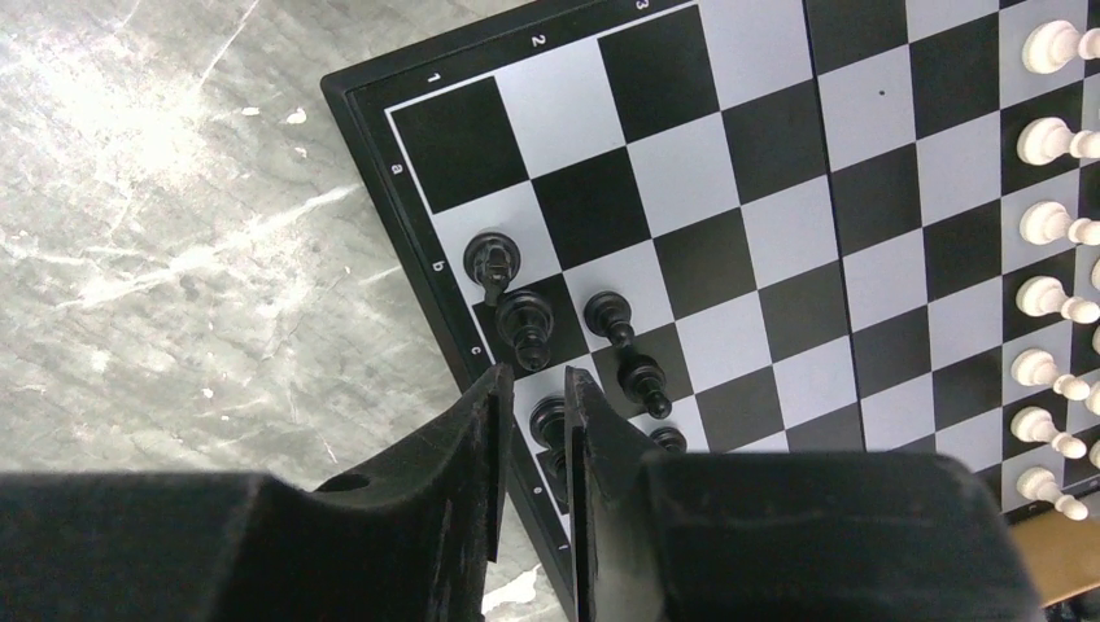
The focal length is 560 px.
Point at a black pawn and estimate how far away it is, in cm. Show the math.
Position in the image: (524, 314)
Endpoints: (524, 290), (524, 368)
Span in the image = 368 - 290 = 78 px
Actual span ≈ 2.6 cm
Distance from the camera = focal length × actual span / span in the image = 560 × 2.6 / 78 = 18.7 cm
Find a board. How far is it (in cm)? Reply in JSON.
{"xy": [734, 161], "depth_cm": 18.1}
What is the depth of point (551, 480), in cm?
21.4
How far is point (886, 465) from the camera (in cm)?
3.5
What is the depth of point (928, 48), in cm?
17.8
